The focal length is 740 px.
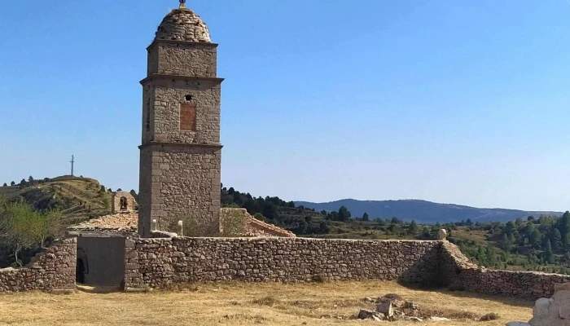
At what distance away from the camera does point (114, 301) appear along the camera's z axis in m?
17.3

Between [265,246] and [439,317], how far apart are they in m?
6.40

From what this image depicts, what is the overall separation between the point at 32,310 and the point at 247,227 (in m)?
15.0

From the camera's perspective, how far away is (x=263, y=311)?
51.1ft

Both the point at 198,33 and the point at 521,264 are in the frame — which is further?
the point at 521,264

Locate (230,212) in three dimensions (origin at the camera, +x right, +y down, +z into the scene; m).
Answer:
(-2.07, 1.85, 27.81)

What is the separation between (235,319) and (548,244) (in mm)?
65635

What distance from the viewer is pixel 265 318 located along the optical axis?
14.6 m

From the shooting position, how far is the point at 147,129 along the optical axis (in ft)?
83.9

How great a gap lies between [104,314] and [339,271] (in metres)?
8.48

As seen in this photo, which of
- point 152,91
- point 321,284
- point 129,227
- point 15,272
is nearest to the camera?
point 15,272

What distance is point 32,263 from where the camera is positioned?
18328 millimetres

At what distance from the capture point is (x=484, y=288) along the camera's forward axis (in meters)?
20.9

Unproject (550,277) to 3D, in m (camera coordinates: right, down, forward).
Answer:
(6.72, 2.89, 18.69)

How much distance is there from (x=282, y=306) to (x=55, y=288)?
5930 millimetres

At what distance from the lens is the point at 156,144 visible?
2467 cm

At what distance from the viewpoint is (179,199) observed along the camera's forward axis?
24.9m

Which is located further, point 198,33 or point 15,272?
point 198,33

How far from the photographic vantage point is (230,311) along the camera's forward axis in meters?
15.4

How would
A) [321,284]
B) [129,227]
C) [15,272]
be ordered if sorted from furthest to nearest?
[129,227] > [321,284] > [15,272]

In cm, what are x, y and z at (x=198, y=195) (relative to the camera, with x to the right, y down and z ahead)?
(-294, 109, 2506)

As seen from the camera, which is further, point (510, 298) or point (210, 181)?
point (210, 181)

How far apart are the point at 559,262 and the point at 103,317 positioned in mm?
58057
